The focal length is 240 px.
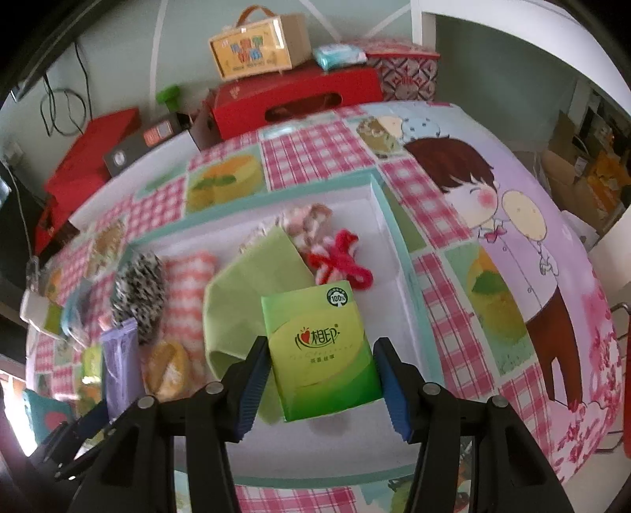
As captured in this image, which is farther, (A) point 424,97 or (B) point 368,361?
(A) point 424,97

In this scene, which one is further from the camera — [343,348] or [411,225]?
[411,225]

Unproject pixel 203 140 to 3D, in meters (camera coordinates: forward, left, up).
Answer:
(0.375, 0.226, 0.267)

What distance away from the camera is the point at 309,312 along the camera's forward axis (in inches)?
4.43

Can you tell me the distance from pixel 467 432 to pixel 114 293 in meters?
0.31

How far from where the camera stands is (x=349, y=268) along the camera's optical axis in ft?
0.55

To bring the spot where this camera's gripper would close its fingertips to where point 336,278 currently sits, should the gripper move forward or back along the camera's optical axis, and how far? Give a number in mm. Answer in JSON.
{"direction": "forward", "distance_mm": 37}

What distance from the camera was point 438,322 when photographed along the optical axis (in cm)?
16.2

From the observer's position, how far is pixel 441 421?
0.06 m

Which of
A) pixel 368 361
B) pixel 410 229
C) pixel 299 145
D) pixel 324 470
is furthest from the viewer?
pixel 299 145

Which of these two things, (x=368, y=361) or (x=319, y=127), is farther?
(x=319, y=127)

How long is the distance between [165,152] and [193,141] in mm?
61

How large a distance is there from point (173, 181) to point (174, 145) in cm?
10.0

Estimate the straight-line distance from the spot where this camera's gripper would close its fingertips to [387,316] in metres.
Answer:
0.07

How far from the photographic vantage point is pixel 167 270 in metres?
0.21

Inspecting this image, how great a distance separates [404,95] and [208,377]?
656 millimetres

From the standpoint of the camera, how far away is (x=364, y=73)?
342 mm

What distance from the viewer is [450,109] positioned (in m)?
0.29

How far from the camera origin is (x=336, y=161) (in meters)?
0.26

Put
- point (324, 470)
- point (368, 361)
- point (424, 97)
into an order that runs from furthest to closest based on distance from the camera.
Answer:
point (424, 97)
point (324, 470)
point (368, 361)

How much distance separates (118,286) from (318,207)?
0.19 metres

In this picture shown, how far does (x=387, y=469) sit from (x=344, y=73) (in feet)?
1.85

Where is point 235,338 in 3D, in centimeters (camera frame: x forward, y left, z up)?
(14.0, 5.2, -3.7)

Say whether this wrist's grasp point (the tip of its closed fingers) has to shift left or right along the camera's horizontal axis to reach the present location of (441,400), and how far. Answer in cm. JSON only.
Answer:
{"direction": "right", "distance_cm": 4.0}

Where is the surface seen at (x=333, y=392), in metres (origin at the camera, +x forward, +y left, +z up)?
(0.098, -0.006, -0.050)

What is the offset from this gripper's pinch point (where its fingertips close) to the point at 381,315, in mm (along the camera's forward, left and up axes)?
(44, -44, 9)

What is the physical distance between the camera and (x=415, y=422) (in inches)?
2.45
